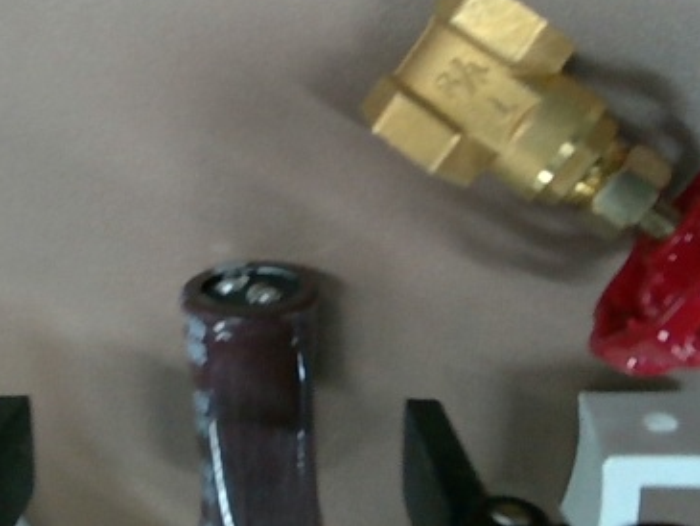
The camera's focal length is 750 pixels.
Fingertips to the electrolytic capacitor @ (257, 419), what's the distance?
1.8 centimeters

